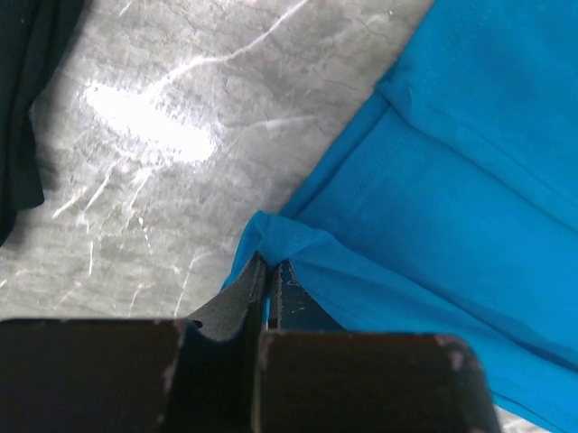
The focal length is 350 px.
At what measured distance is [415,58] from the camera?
13.5 centimetres

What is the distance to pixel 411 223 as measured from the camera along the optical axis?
0.17 m

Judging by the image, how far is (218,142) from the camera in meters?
0.15

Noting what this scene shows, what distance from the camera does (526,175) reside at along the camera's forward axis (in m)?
0.16

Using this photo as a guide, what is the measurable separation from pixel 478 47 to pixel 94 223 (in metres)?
0.18

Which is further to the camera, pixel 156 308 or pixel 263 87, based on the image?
pixel 156 308

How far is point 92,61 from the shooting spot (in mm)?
133

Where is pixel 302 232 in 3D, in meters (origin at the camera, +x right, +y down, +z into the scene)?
(0.007, 0.006, 0.158)

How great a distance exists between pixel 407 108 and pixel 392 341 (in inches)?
5.06

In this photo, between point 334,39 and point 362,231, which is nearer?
point 334,39

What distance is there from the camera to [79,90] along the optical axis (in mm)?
137

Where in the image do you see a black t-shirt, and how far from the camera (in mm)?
(15, 109), 121 mm

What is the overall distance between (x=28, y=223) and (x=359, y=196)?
0.505 feet

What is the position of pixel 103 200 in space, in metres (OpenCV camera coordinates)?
(-0.083, -0.008, 0.159)

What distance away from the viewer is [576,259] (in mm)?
189

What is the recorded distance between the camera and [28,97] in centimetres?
12.4

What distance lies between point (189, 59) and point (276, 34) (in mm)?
35

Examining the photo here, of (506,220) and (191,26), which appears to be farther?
(506,220)
